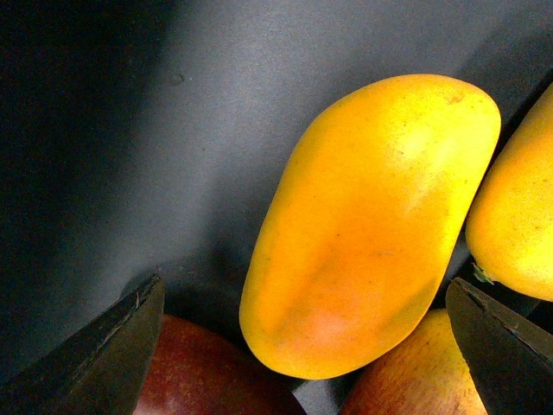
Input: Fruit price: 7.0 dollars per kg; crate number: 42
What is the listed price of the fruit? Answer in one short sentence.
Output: The fruit costs 7.0 dollars per kg.
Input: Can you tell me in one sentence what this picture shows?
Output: A smooth yellow-orange fruit, which looks like a mango, lies on a dark surface among other yellow and reddish fruits, with dark gripper fingers at the lower edges.
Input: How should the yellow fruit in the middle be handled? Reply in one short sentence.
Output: Grip it gently so the skin doesn't bruise.
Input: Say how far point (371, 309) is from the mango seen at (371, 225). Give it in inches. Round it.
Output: 1 inch
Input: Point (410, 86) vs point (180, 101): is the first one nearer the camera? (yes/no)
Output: yes
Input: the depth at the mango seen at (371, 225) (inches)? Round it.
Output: 4 inches
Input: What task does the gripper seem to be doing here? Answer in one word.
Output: Picking
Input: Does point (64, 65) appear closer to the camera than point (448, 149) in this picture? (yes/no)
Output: no
